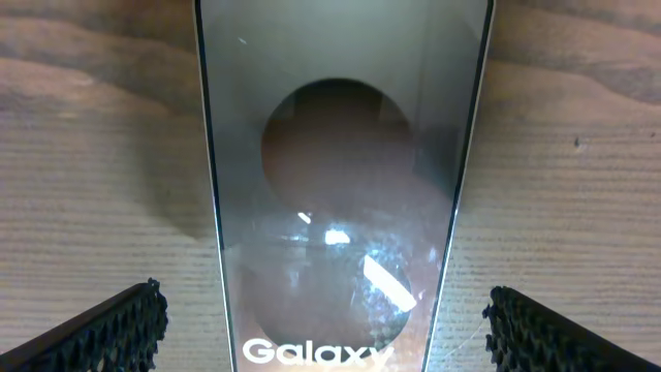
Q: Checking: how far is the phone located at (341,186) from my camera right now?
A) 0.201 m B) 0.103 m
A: B
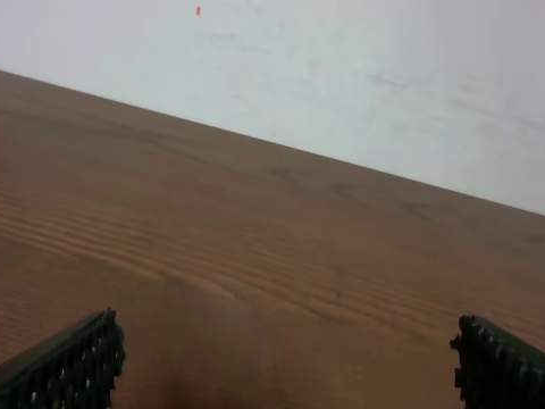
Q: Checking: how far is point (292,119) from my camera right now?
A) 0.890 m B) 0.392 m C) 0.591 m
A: C
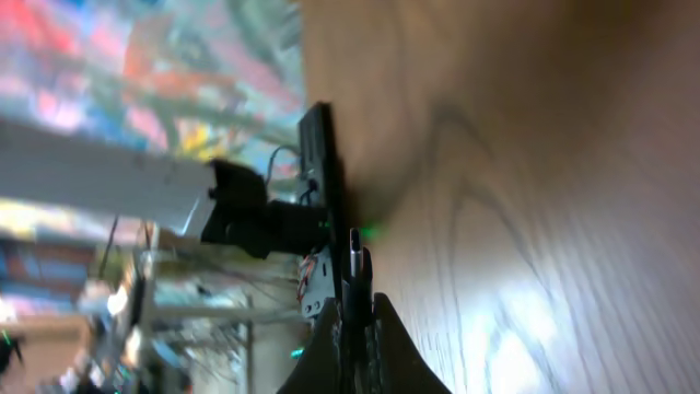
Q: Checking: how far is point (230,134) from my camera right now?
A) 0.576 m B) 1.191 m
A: B
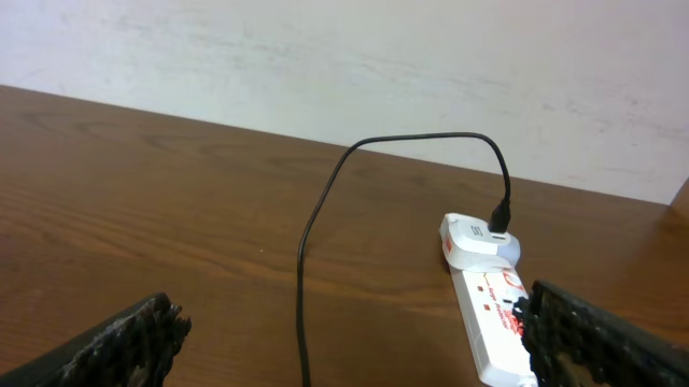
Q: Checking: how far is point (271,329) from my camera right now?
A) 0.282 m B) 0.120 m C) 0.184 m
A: A
